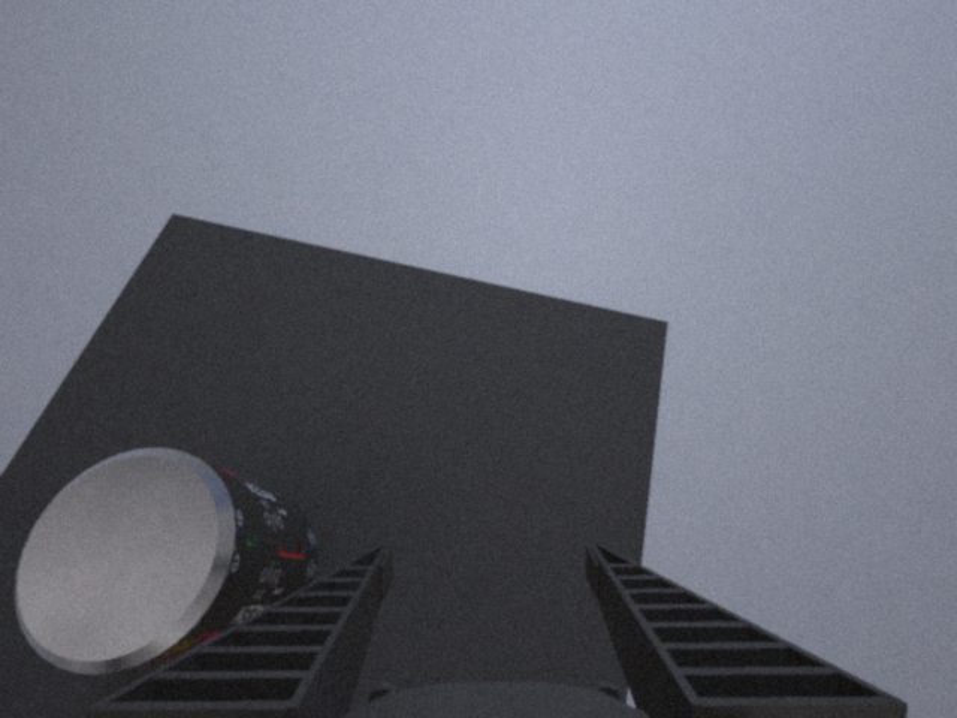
**Question:** From the TCP, which is closer: the can or pixel (888, 395)? Tell me briefly.
**Answer:** The can is nearest.

**Question:** From the TCP, which is closer: pixel (461, 549) or pixel (930, 651)? Tell me briefly.
**Answer:** Pixel (461, 549) is nearest.

